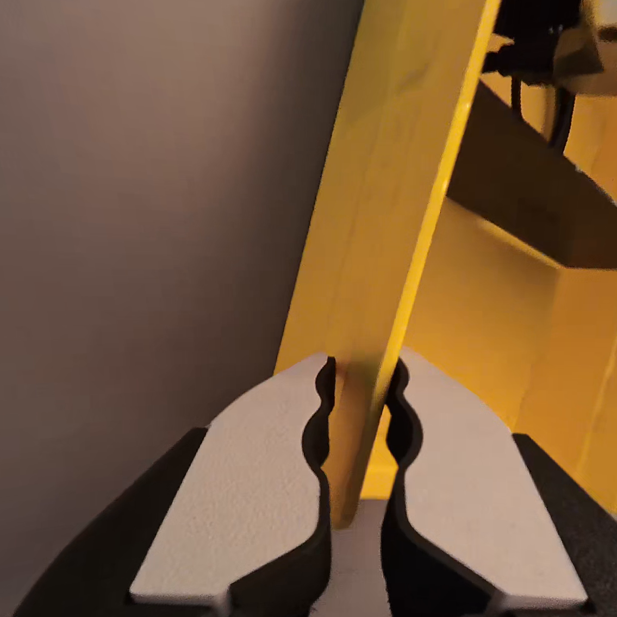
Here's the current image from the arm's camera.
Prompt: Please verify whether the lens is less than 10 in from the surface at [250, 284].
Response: Yes.

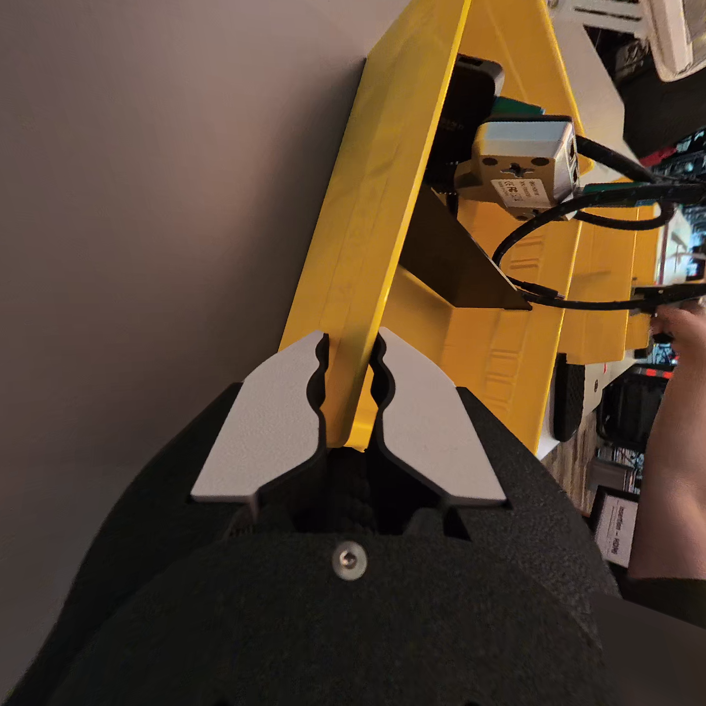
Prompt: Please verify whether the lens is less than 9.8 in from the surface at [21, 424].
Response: Yes.

